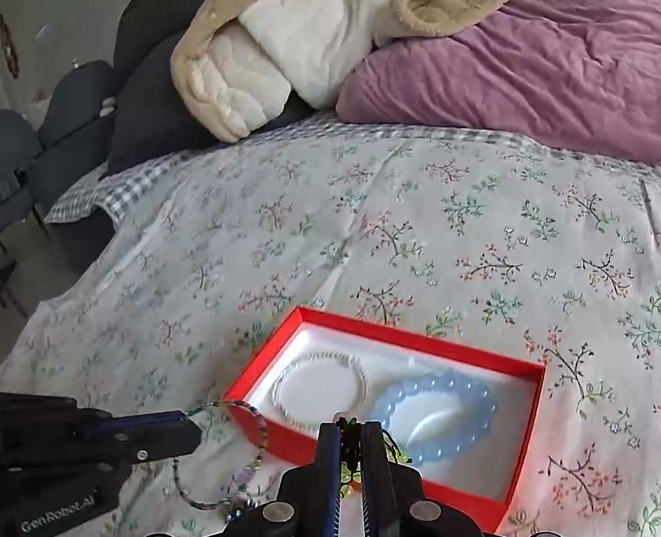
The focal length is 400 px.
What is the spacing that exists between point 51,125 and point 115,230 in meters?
0.938

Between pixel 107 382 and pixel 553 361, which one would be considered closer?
pixel 553 361

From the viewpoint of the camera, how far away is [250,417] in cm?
22.4

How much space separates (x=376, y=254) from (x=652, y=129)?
0.473m

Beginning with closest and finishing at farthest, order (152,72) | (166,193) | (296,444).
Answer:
(296,444) → (166,193) → (152,72)

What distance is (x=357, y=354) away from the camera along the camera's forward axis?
26.3cm

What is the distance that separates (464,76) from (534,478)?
57.9 cm

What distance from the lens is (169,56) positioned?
32.22 inches

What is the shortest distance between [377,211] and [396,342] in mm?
206

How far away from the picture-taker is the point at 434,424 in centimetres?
21.3

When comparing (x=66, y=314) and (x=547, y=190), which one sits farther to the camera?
(x=66, y=314)

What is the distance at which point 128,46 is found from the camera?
1036mm

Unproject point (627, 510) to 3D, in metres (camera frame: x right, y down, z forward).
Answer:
(0.178, 0.136, 0.153)

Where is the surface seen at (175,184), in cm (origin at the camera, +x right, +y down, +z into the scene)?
(-29.5, -16.9, 70.9)

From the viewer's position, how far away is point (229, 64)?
0.693m

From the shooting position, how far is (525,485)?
0.635 ft

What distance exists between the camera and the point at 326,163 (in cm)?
52.8

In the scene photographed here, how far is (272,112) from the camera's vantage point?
74.5cm

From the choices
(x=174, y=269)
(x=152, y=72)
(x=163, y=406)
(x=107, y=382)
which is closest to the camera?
(x=163, y=406)

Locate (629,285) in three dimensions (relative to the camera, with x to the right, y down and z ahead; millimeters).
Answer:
(269, 4, 285)

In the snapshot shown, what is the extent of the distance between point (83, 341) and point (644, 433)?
578 mm

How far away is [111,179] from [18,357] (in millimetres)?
596

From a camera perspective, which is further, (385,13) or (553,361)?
(385,13)
